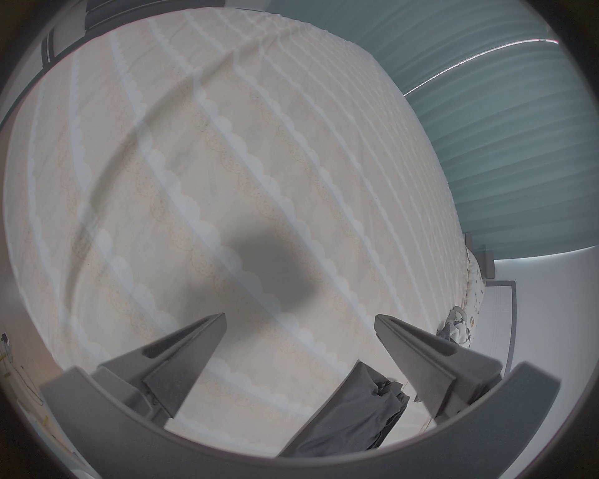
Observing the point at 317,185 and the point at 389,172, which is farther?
the point at 389,172

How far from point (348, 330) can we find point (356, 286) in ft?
0.201

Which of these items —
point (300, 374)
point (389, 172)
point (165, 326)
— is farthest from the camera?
point (389, 172)

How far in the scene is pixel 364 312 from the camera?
214 mm

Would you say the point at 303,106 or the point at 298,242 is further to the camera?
the point at 303,106

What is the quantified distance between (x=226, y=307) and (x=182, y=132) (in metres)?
0.172

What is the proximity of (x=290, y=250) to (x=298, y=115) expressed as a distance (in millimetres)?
187

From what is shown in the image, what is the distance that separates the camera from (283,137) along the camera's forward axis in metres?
0.176

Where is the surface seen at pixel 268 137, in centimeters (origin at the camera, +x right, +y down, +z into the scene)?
(-3.4, -11.8, 16.7)

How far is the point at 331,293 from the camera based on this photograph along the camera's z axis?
186 mm

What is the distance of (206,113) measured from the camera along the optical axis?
13.1cm

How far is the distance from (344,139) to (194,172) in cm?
22.8

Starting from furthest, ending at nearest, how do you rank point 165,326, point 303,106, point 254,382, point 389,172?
point 389,172, point 303,106, point 254,382, point 165,326

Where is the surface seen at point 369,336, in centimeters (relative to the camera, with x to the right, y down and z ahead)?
(11.0, 15.1, 21.6)

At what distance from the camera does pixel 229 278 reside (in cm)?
13.3

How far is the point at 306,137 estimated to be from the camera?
0.194 m

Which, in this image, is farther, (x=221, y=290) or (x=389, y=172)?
(x=389, y=172)

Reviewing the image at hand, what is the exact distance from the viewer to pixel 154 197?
106 mm

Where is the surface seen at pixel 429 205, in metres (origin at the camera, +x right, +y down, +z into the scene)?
(0.431, -0.114, 0.434)

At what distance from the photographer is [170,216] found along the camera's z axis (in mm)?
113

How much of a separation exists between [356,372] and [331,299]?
0.435 feet

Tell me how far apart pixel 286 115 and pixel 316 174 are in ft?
0.303

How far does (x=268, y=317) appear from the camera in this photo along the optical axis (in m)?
0.145
